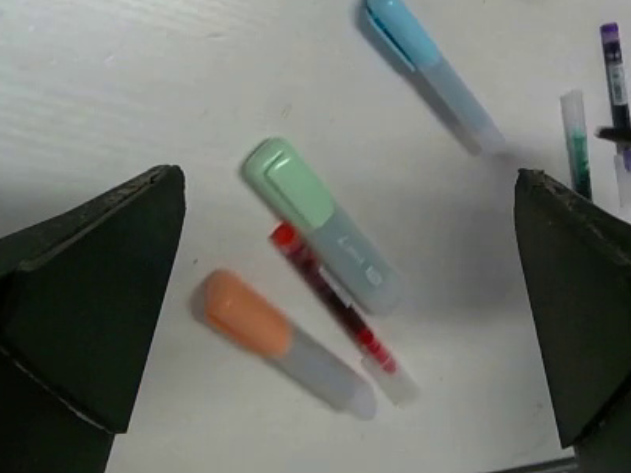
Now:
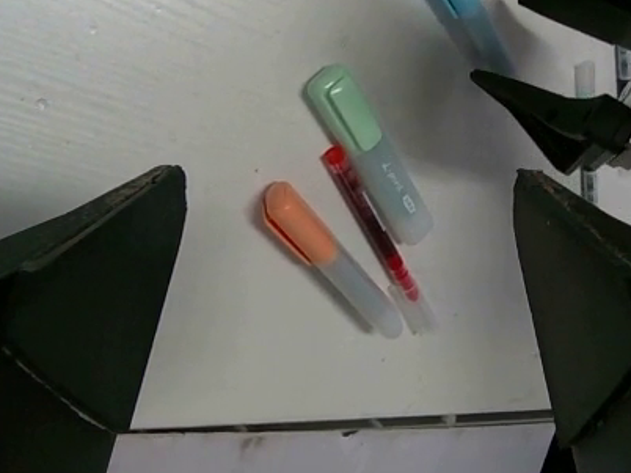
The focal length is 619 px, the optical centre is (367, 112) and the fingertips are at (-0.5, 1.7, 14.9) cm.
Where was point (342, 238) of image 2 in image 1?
[300, 320]
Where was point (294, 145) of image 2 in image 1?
[235, 229]
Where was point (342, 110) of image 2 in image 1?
[287, 187]
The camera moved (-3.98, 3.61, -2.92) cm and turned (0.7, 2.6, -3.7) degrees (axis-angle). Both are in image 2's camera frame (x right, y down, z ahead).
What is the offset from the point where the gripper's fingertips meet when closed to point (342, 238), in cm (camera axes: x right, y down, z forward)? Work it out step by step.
Same point in image 1: (300, 320)
Lens distortion: small
Without the rotation = (300, 320) rotated by (-0.7, -2.6, 3.7) degrees = (257, 324)
Parallax in y = 324 - 238 = 86 px
Pixels from centre = 324 - 112 = 212 px
Depth = (focal length * move down - pixels from centre * move ahead) / parallax = (619 * 3.61 - 212 * (-2.92)) / 86 = (2234.59 - (-619.04)) / 86 = 2853.63 / 86 = 33.2 cm
Right of the camera = (x - centre x) * depth / focal length = (342 - 367) * 33.2 / 619 = -1.3 cm
Down from the camera = (y - centre y) * depth / focal length = (238 - 112) * 33.2 / 619 = 6.8 cm
From the fingertips = (right, down, depth) - fingertips = (-1.3, 6.8, 33.2) - (-0.5, 1.7, 14.9) = (-0.8, 5.1, 18.3) cm
Would closing now pinch that exact spot? no
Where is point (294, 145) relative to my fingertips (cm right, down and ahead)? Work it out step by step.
Same point in image 1: (235, 229)
Lens distortion: small
Without the rotation = (235, 229) rotated by (-0.7, -2.6, 3.7) degrees = (197, 228)
Parallax in x = 197 - 294 = -97 px
Pixels from centre = 197 - 367 = -170 px
Depth = (focal length * move right - pixels from centre * move ahead) / parallax = (619 * (-3.98) - (-170) * (-2.92)) / (-97) = (-2463.62 - 496.4) / (-97) = -2960.02 / (-97) = 30.5 cm
Right of the camera = (x - centre x) * depth / focal length = (294 - 367) * 30.5 / 619 = -3.6 cm
Down from the camera = (y - centre y) * depth / focal length = (145 - 112) * 30.5 / 619 = 1.6 cm
From the fingertips = (right, down, depth) - fingertips = (-3.6, 1.6, 30.5) - (-0.5, 1.7, 14.9) = (-3.1, -0.1, 15.6) cm
Would closing now pinch that exact spot? no
